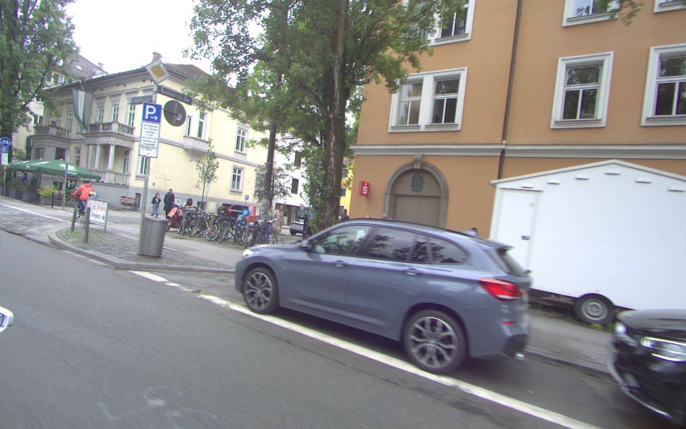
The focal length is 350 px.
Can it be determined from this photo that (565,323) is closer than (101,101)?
Yes

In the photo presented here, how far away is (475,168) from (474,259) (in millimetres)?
11714

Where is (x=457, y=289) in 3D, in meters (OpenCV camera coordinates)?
(1.24, 0.69, 3.86)

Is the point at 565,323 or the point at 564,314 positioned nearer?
the point at 565,323

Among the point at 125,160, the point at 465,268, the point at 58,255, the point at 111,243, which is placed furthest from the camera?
the point at 125,160

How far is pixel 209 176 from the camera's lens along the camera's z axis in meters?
27.2

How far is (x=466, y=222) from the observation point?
14765 mm

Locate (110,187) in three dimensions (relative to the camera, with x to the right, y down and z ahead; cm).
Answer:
(-1862, -280, 2803)

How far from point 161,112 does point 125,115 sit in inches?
1067

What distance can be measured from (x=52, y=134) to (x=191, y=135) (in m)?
16.5

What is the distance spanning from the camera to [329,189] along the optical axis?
10.9 metres

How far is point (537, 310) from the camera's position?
297 inches

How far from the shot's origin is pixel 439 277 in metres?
3.94

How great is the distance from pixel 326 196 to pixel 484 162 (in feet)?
24.4

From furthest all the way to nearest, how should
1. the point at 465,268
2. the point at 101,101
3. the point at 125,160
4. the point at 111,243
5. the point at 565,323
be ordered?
1. the point at 101,101
2. the point at 125,160
3. the point at 111,243
4. the point at 565,323
5. the point at 465,268

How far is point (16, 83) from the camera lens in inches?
1004

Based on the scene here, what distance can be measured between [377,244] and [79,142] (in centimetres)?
4062

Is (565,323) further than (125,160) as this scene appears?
No

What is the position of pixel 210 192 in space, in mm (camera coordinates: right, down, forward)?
(-12200, -2732, 32085)

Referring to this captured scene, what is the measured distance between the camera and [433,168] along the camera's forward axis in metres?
15.5

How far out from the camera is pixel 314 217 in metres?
11.2

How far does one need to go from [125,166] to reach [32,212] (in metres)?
15.8

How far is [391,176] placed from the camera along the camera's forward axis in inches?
656
